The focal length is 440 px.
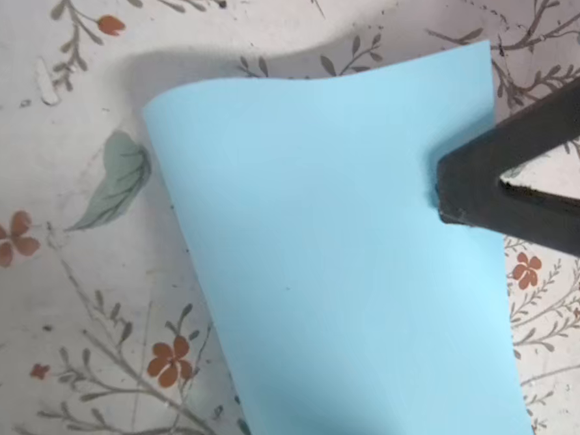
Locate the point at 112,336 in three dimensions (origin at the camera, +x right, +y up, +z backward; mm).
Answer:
(-47, -30, -114)

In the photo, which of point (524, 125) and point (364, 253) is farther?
point (364, 253)

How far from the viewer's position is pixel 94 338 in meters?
0.11

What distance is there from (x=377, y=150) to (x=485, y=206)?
3.5cm

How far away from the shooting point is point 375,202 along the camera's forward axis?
138mm

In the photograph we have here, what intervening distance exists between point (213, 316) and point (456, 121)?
9.2 centimetres

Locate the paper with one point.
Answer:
(341, 279)

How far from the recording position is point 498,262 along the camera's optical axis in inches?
5.90

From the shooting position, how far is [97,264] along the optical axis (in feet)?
0.37

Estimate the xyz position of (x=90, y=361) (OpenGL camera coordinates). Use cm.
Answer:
(-5.2, -3.5, -11.1)

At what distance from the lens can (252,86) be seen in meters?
0.12

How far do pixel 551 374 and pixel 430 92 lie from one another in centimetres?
11.7

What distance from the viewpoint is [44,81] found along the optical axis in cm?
11.4

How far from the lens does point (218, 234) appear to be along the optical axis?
4.74 inches

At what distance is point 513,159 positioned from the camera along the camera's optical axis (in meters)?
0.11

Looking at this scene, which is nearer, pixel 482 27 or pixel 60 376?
pixel 60 376

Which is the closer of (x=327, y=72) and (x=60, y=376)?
(x=60, y=376)

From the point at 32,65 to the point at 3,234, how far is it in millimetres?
40
